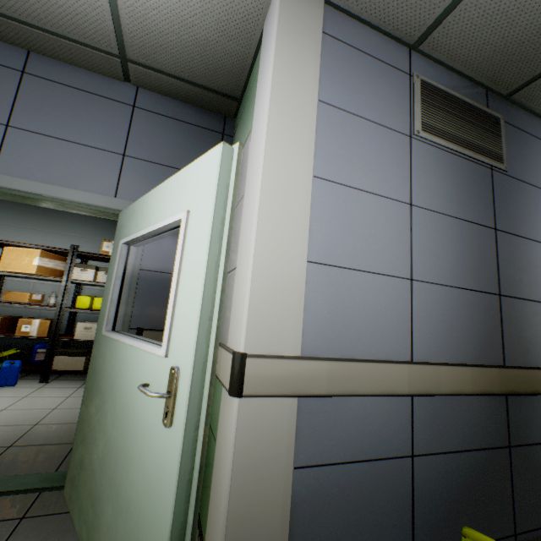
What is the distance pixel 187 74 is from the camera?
7.57ft

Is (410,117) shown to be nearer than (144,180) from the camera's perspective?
Yes

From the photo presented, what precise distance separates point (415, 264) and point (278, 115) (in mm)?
1187

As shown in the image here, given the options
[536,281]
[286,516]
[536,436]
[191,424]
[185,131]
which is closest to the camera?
[191,424]

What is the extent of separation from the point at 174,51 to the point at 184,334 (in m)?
2.25

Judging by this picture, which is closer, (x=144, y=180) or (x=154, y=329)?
(x=154, y=329)

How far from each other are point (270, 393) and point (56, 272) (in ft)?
17.0

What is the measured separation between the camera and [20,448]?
238 cm

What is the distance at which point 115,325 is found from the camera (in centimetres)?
188

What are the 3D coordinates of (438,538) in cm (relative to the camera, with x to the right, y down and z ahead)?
(90, 145, 146)

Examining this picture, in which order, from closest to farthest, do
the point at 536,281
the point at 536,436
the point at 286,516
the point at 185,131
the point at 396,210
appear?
the point at 286,516 < the point at 396,210 < the point at 536,436 < the point at 536,281 < the point at 185,131

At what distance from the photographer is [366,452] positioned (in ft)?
4.53

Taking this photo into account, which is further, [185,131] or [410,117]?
[185,131]

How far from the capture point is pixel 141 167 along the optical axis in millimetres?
2396

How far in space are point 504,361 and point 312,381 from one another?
1497mm

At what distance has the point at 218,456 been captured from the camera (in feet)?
4.27

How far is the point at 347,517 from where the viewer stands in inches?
51.1

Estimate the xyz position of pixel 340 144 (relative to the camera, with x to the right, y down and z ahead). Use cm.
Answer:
(41, -74, 160)

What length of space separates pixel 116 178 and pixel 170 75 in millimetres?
1013

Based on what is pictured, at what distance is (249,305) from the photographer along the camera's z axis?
1244mm

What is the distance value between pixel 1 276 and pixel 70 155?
4.25 m

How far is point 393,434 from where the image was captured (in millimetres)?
1452

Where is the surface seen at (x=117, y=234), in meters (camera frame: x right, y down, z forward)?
(-1.19, -0.28, 2.11)
